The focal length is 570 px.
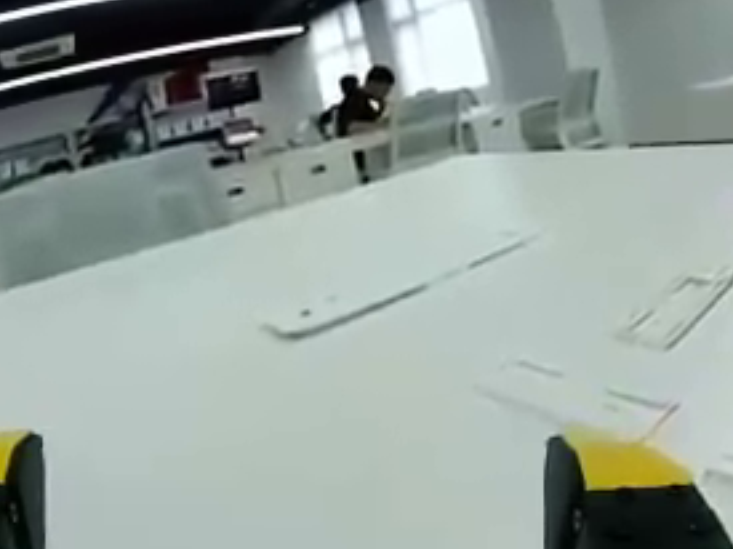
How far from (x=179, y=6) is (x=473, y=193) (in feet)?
15.63

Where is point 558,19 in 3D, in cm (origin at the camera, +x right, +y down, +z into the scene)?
(143.5, -176.8, 361.1)

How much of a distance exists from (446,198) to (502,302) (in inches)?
19.26

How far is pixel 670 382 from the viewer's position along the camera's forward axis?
266mm

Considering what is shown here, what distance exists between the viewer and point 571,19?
3676 mm

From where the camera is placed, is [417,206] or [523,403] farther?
[417,206]

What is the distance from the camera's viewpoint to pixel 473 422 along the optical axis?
0.29 meters

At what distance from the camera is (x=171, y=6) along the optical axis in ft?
15.00

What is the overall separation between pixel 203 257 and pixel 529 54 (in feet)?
12.39

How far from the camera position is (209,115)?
192.67 inches

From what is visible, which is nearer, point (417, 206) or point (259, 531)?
point (259, 531)

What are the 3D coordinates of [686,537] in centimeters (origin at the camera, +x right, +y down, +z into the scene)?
(5.5, 4.5, 7.6)

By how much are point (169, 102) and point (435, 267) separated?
481.4 cm

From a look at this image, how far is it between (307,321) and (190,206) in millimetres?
668

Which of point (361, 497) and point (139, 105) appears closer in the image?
point (361, 497)

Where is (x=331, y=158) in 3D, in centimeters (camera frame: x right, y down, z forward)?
(-17.7, -60.5, 291.4)

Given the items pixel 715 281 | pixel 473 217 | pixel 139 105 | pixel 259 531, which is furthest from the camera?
pixel 139 105

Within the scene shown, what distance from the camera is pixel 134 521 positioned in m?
0.24

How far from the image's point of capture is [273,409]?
347mm

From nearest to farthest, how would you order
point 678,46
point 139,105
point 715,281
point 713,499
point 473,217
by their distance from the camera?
point 713,499
point 715,281
point 473,217
point 678,46
point 139,105

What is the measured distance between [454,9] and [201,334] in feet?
17.39

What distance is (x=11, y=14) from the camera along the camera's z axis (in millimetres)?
3414

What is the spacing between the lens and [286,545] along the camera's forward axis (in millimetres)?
218
